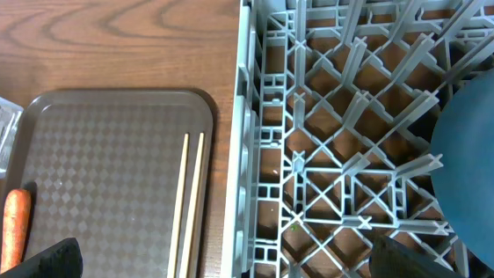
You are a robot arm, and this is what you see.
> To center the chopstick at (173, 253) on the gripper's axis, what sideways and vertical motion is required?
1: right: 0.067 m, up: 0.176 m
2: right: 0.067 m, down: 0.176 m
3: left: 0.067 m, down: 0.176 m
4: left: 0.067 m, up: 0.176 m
3: left: 0.067 m, down: 0.176 m
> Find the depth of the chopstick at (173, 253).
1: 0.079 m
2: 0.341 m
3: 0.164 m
2: 0.341 m
